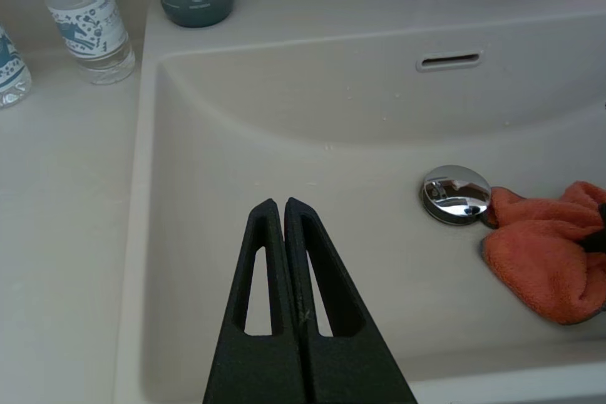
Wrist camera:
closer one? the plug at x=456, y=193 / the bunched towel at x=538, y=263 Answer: The bunched towel is closest.
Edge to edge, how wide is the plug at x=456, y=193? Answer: Roughly 6.8 cm.
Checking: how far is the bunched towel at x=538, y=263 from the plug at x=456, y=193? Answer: About 9.9 cm, straight-line.
